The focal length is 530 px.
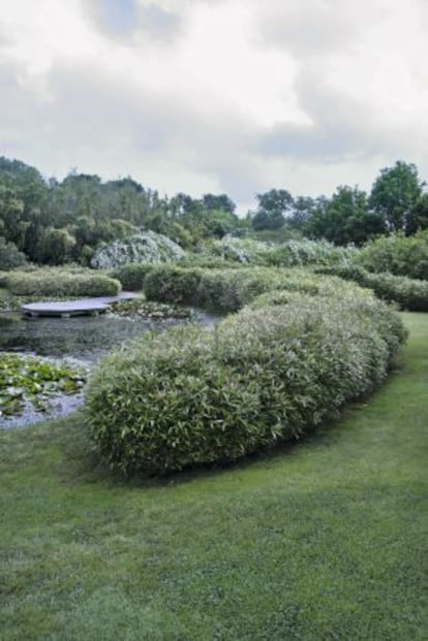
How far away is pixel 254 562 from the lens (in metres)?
2.26

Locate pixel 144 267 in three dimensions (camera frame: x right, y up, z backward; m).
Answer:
(-2.15, 1.63, -16.50)

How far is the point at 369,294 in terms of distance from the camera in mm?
7996

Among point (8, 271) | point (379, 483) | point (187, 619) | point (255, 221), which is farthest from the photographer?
point (255, 221)

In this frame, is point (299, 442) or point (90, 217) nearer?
point (299, 442)

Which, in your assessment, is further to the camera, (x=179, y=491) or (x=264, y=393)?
(x=264, y=393)

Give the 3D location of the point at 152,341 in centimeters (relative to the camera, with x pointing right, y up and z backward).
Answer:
(-49, -17, -429)

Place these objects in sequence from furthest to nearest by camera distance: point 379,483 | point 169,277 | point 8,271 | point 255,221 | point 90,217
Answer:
point 255,221 → point 90,217 → point 8,271 → point 169,277 → point 379,483

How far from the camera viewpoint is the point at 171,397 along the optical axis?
10.9 ft

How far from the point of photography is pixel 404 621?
1886 millimetres

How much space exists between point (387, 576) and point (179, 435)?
1469 mm

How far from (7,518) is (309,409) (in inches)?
83.2

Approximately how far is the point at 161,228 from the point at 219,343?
23.4m

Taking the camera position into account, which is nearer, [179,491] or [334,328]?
[179,491]

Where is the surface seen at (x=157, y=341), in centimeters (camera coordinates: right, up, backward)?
(-45, -16, -425)

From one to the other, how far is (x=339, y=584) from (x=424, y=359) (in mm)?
4563

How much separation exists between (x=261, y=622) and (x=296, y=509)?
819 mm

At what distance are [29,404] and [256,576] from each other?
3.48 meters

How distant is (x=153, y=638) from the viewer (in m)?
1.85

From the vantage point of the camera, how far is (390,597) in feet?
6.58

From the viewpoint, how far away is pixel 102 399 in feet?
11.4

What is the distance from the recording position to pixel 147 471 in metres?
3.33

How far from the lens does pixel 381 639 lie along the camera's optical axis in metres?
1.82
